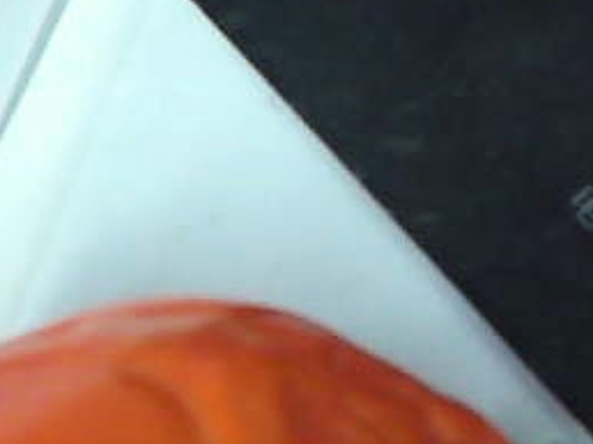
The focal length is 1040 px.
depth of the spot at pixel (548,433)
0.124 meters
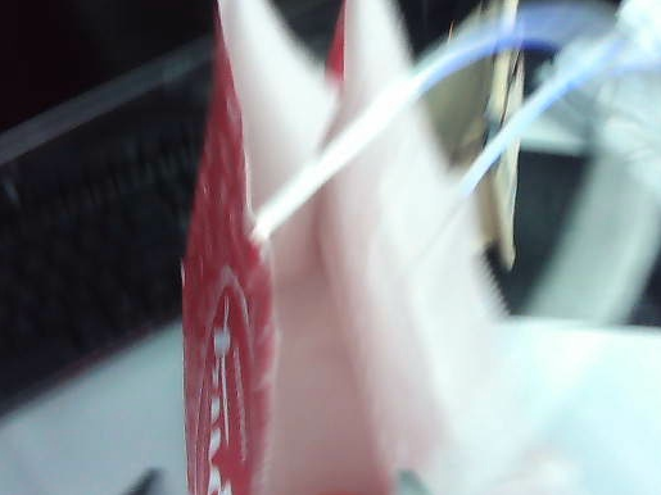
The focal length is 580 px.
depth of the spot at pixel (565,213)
0.563 meters
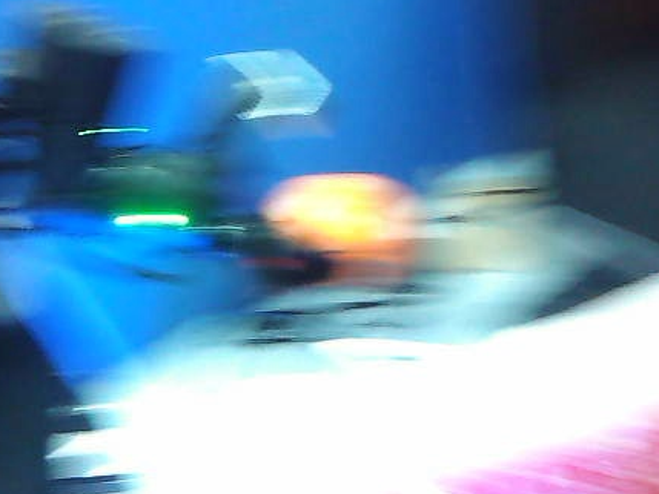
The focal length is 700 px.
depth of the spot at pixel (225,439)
0.692 meters
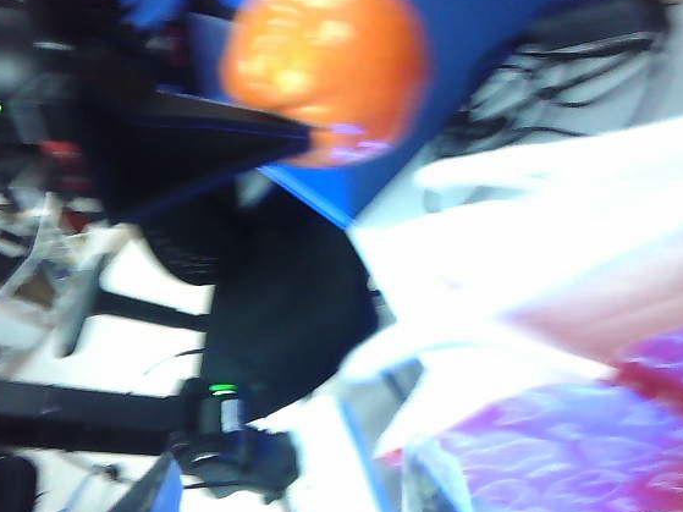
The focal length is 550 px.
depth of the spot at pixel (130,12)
0.247 meters
